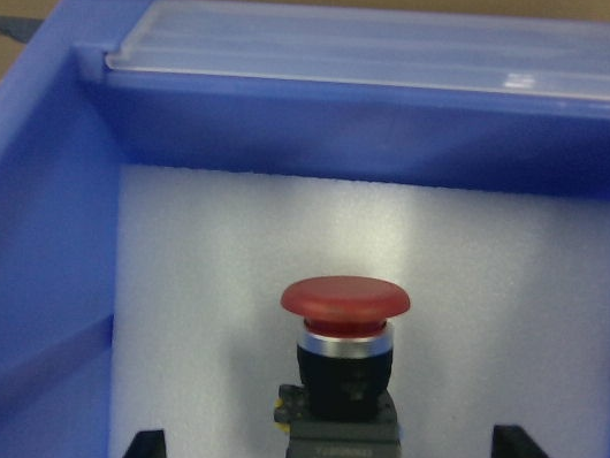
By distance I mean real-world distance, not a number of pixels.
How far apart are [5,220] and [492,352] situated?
155mm

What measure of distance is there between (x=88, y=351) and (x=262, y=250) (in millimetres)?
66

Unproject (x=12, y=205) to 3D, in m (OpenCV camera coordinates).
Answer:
(-0.067, -0.005, 0.120)

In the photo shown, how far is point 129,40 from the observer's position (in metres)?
0.147

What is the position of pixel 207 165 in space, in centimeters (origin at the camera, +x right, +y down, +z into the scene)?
(-3.3, -2.2, 18.4)

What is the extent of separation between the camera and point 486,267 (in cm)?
18.6

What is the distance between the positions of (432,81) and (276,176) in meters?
0.064

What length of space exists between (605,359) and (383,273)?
81 mm

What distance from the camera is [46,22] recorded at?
5.90 inches

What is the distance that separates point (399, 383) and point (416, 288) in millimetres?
34

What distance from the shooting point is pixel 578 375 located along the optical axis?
185 millimetres

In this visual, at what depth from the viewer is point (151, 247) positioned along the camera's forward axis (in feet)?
0.611

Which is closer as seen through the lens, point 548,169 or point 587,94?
point 587,94

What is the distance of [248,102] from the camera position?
0.150 metres

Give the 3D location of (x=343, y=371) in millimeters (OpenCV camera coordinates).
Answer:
(11, 41, 152)

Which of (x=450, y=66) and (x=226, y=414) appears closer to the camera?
(x=450, y=66)

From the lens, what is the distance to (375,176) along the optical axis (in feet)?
0.601

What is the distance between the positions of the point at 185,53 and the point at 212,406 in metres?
0.119

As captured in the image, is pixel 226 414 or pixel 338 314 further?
pixel 226 414

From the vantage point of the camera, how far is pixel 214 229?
187mm

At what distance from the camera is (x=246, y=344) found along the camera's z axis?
188 millimetres
